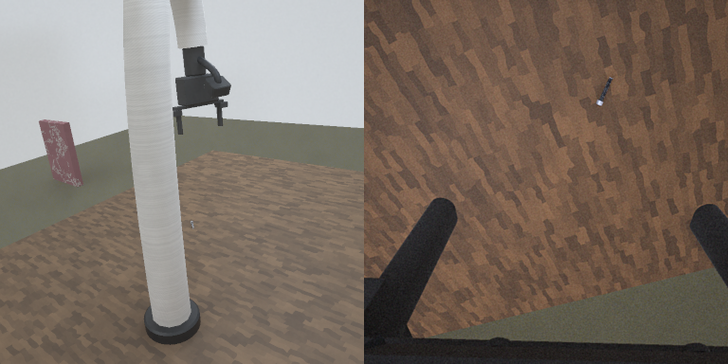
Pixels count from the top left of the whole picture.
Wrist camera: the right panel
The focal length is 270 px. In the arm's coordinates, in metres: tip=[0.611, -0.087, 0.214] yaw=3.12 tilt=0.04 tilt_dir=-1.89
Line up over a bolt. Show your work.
Bolt: pixel (604, 93)
Spot straight below the gripper: (560, 94)
Offset right in the picture ~ 0.049 m
Offset up in the picture ~ 0.003 m
Picture right, in the arm's axes = (cos(yaw), sin(yaw)) = (cos(3.12), sin(3.12)) = (-1.000, 0.022)
Picture up, in the arm's axes = (-sin(yaw), cos(yaw)) = (-0.022, -1.000)
Move = offset right * picture right + offset up * picture up = 0.049 * (-1.000, 0.022) + 0.003 * (-0.022, -1.000) = (-0.049, -0.002) m
Target = tip + move = (0.611, -0.087) + (-0.049, -0.002) = (0.562, -0.089) m
Length of the move = sqrt((-0.049)**2 + (-0.002)**2) = 0.049 m
Lined up to begin with (within 0.02 m)? 0.049 >= 0.02, so no
